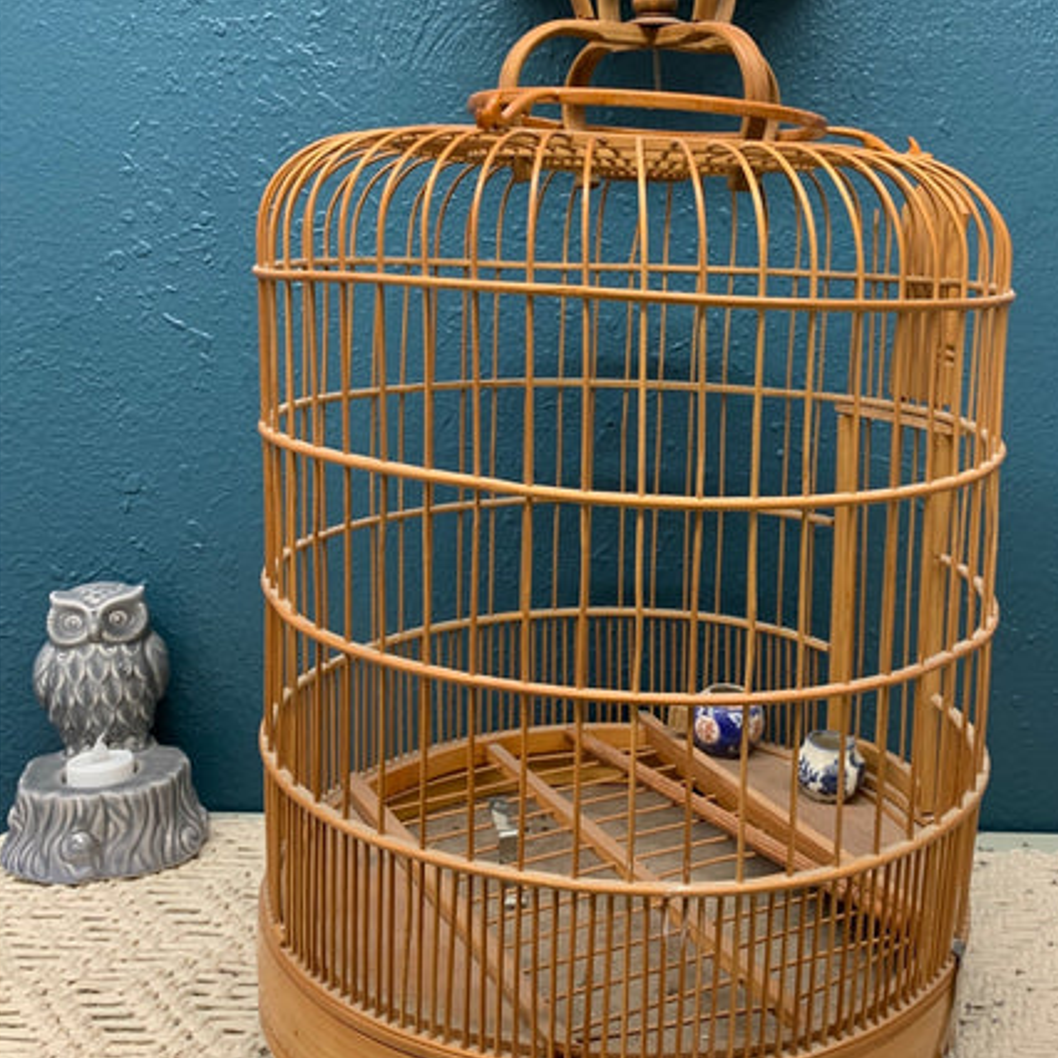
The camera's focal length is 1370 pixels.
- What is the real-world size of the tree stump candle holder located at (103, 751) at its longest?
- 5.7 inches
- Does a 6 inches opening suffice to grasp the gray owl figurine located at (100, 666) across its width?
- Yes
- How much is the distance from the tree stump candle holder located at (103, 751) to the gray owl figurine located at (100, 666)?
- 1.7 inches
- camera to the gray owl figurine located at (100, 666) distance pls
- 26.6 inches
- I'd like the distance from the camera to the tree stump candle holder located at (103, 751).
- 26.8 inches
